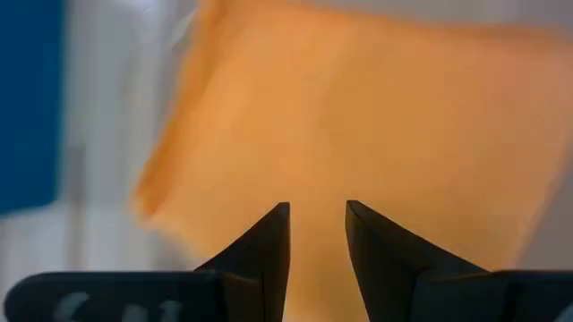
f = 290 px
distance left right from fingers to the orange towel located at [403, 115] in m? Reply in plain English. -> I need to move sideways to line up with the orange towel located at [403, 115], and the move is 0.044m right.
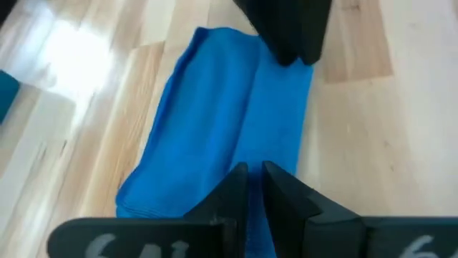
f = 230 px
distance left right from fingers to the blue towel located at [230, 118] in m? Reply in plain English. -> I need to move sideways to line up with the blue towel located at [230, 118], and the move is 0.011m left.
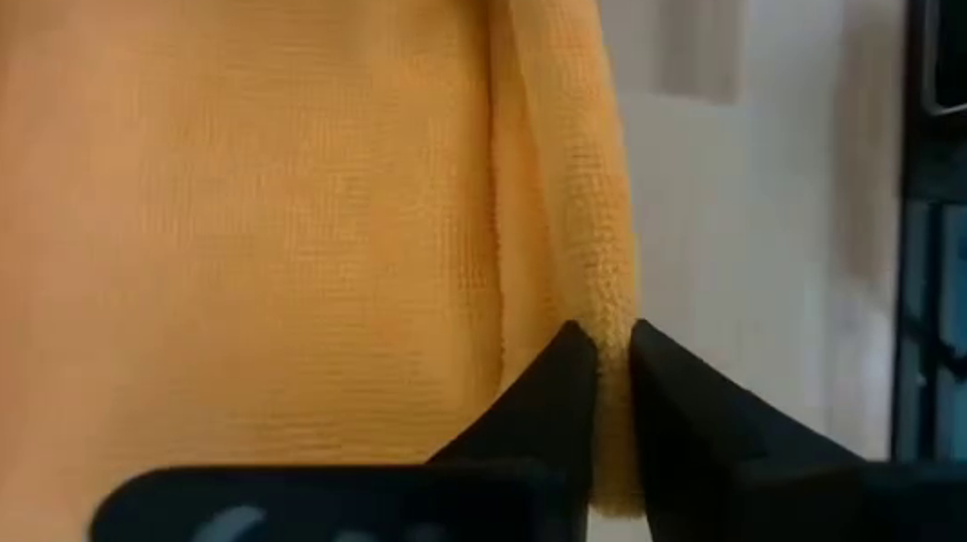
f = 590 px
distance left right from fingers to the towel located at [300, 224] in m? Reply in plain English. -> I need to move sideways to line up with the towel located at [300, 224], and the move is 0.071m left.
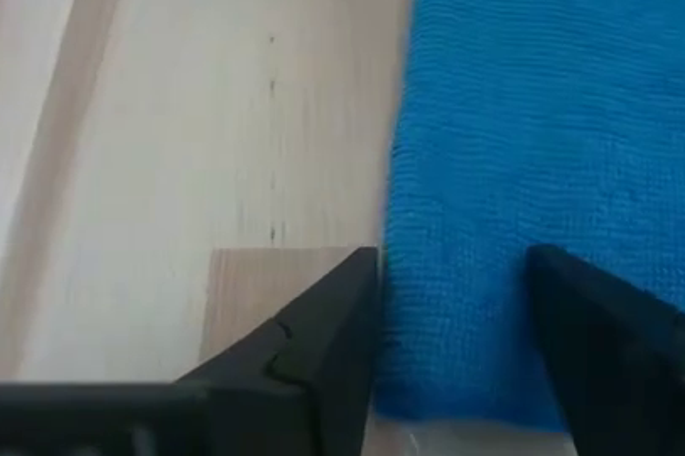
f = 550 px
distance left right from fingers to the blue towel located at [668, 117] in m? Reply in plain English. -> I need to move sideways to line up with the blue towel located at [668, 117], and the move is 0.051m right.
